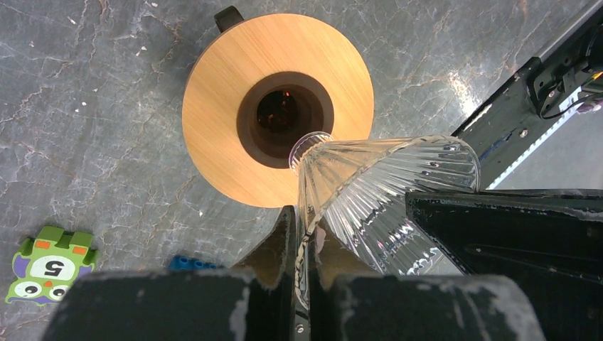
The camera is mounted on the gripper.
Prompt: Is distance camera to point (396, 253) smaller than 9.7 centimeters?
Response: nope

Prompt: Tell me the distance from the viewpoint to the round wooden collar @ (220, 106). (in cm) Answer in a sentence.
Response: Looking through the camera, the round wooden collar @ (220, 106) is about 16.9 centimeters away.

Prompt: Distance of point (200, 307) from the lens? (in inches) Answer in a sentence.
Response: The estimated depth of point (200, 307) from the camera is 1.2 inches.

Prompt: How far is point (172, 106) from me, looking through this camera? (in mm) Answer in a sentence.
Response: Measured from the camera, point (172, 106) is 249 millimeters away.

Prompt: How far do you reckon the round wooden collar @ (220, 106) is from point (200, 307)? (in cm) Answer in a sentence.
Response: A straight line from the round wooden collar @ (220, 106) to point (200, 307) would be 15.1 centimeters long.

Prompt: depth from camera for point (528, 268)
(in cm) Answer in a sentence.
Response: The camera sees point (528, 268) at a depth of 12.0 centimeters.

